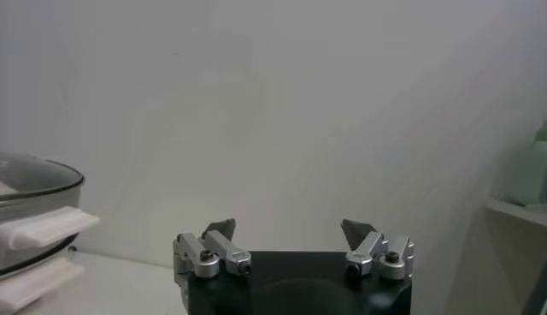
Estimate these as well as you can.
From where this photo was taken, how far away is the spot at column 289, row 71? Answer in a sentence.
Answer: It's about 579 millimetres away.
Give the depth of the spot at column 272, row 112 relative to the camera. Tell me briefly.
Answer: Depth: 590 millimetres.
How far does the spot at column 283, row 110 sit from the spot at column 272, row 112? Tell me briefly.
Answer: roughly 24 millimetres
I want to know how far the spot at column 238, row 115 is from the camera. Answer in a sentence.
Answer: The spot at column 238, row 115 sits about 596 millimetres away.
